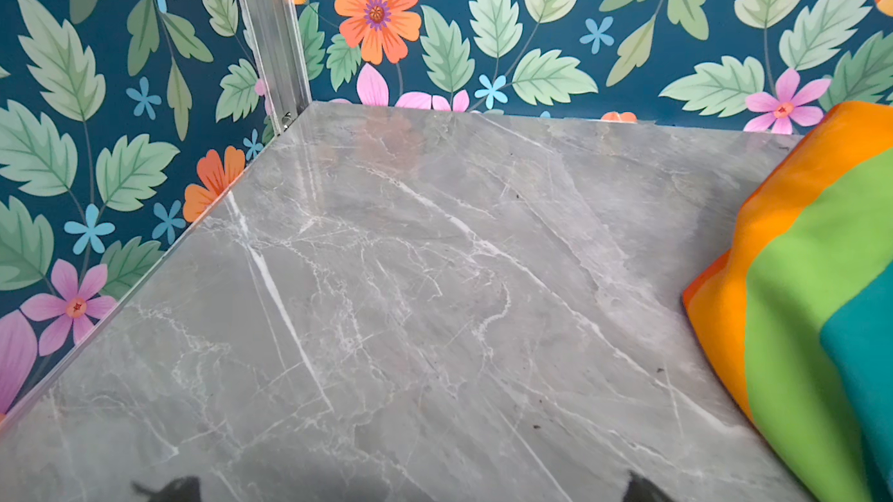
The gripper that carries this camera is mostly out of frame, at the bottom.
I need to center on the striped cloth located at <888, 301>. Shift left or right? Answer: right
